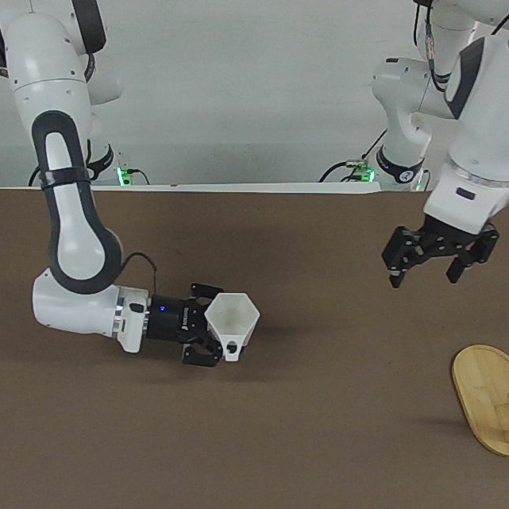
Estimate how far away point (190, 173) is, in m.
2.00
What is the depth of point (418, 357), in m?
0.97
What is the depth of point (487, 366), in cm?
95.4
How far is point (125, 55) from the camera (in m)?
1.59
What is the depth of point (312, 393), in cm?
92.9
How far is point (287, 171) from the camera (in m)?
2.01
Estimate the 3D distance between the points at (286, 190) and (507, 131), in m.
0.78
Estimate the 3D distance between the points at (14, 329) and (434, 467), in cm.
84.3
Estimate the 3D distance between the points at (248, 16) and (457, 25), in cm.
75.1
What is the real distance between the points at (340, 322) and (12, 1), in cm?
80.8
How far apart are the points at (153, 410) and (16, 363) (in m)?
0.29
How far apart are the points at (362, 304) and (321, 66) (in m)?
0.96
